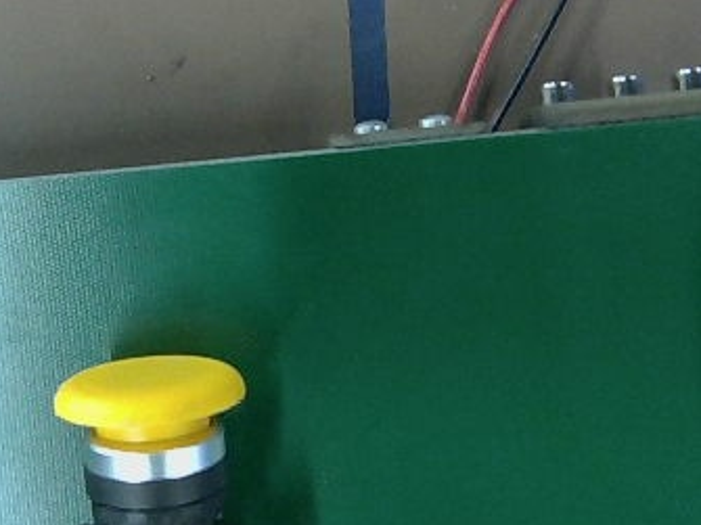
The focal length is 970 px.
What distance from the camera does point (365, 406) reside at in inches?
8.66

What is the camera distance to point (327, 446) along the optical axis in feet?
0.723

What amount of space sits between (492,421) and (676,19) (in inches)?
5.21

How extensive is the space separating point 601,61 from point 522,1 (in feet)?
0.091

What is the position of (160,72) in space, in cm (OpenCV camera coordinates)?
(-5.5, -5.6, 27.8)

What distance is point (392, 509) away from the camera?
0.221 meters

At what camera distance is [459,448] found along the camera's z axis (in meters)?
0.221

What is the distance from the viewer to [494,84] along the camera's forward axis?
0.281 meters

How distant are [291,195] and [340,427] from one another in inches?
2.09

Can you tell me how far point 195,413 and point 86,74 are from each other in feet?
0.403

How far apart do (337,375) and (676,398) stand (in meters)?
0.073

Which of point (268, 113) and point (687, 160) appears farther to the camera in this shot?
point (268, 113)

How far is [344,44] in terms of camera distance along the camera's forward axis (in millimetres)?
279

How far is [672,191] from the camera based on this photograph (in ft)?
0.716

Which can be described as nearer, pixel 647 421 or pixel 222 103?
pixel 647 421

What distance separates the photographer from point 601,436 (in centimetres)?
22.2

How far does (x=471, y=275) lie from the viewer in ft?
0.716

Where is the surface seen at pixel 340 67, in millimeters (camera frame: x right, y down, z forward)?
(-3, -56, 279)

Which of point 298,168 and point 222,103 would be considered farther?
point 222,103

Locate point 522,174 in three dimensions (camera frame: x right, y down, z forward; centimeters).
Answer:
(3.7, -1.9, 21.6)

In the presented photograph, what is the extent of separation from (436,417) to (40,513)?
0.093 metres
